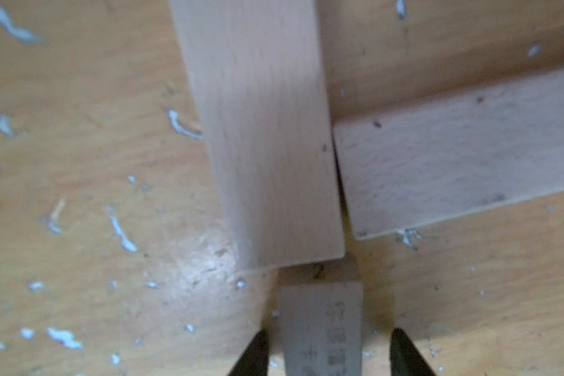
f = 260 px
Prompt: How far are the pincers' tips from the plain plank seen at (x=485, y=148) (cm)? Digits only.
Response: 7.9

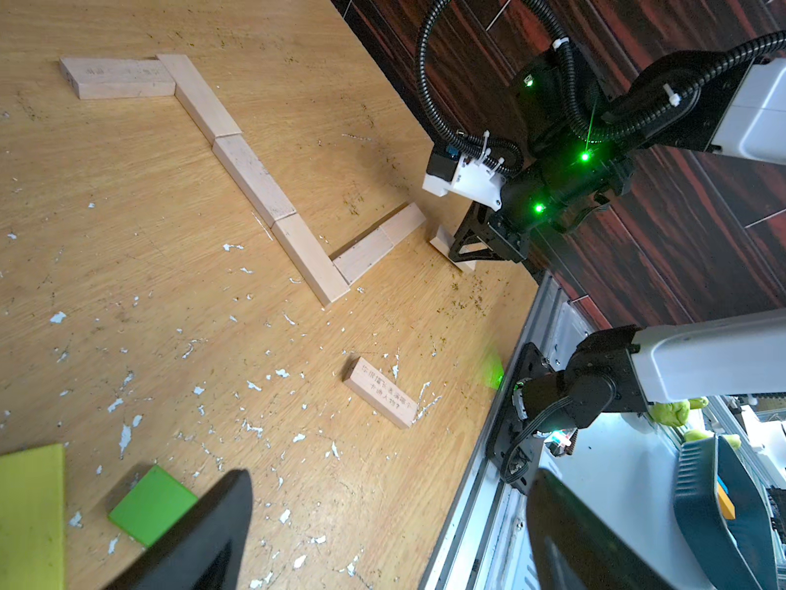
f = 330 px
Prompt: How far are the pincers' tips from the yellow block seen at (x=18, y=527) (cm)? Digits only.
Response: 19.2

